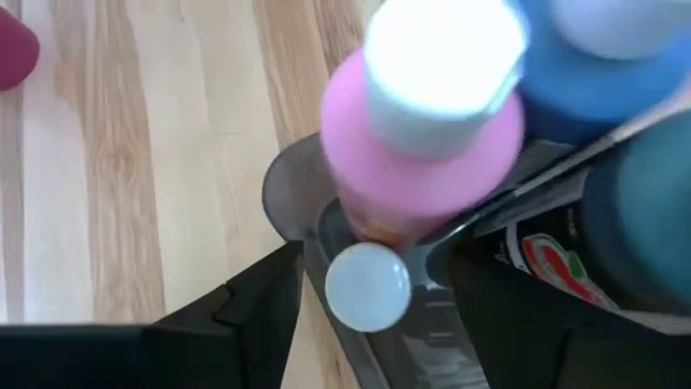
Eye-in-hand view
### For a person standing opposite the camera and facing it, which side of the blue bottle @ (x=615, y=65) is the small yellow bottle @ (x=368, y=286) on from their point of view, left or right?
right

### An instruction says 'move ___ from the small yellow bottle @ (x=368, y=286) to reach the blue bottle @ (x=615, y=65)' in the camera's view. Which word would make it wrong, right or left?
left

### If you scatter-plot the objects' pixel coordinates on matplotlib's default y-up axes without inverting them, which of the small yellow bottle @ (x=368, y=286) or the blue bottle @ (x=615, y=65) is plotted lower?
the blue bottle

